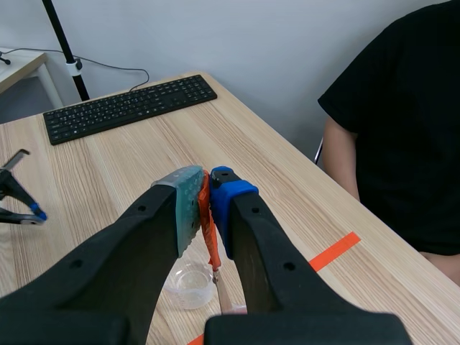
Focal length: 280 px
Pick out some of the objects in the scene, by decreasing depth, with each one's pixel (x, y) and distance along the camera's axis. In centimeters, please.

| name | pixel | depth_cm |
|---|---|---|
| black keyboard | [70, 123] | 66.2 |
| orange tape strip | [336, 250] | 47.5 |
| clear plastic cup | [189, 284] | 42.7 |

